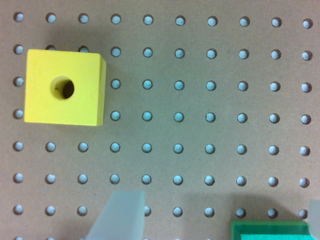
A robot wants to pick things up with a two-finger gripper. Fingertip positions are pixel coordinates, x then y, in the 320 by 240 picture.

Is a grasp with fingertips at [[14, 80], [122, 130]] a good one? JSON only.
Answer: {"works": true}

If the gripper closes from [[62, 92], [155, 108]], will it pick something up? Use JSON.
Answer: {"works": false, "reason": "finger_hits_object"}

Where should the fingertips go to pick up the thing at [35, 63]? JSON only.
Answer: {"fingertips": [[24, 88], [118, 92]]}

